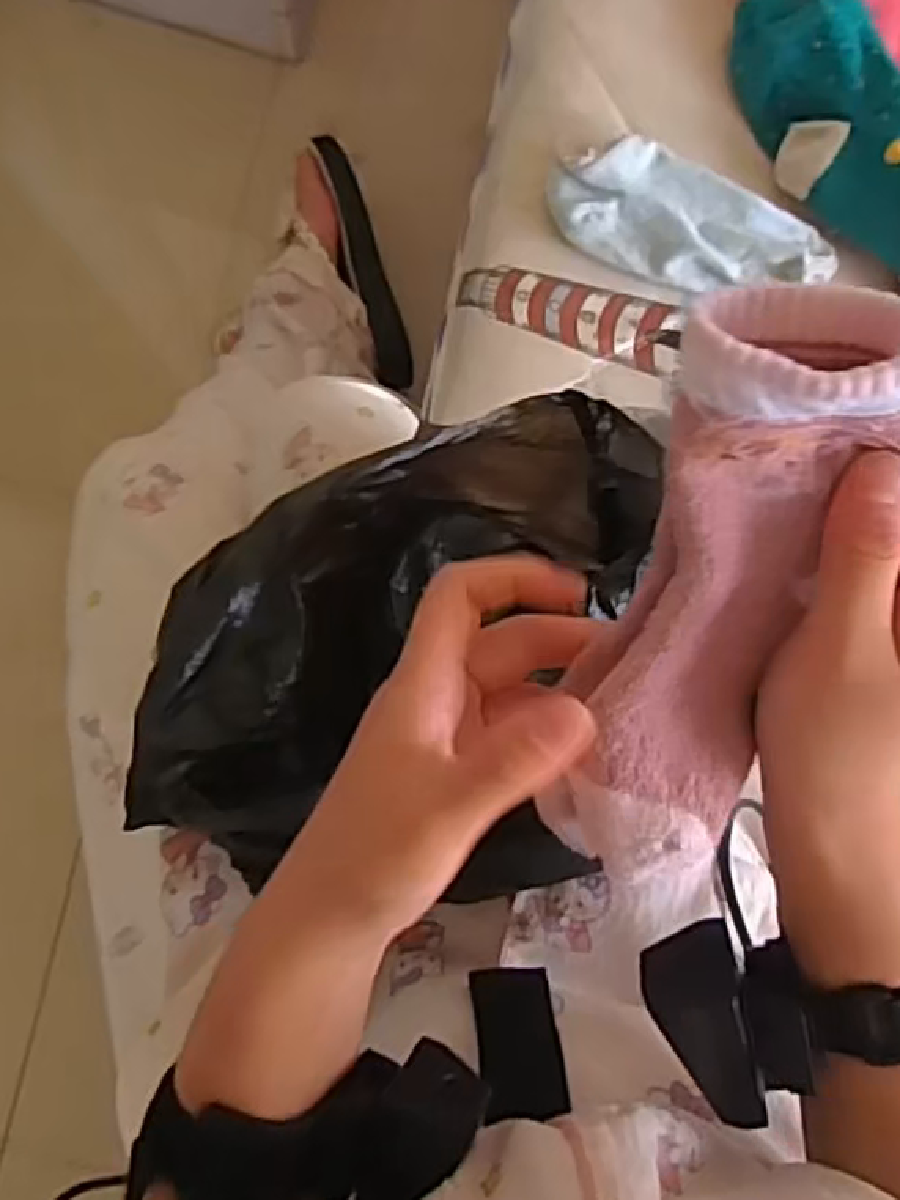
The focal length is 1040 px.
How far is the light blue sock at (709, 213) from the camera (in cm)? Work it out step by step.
Opposite edges: (577, 157), (824, 283)
Real size: about 15.6 cm
Size in the image = sqrt((824 - 577)^2 + (283 - 157)^2) = 277 px
Depth = focal length * real size / size in the image = 1040 * 15.6 / 277 = 58.6 cm
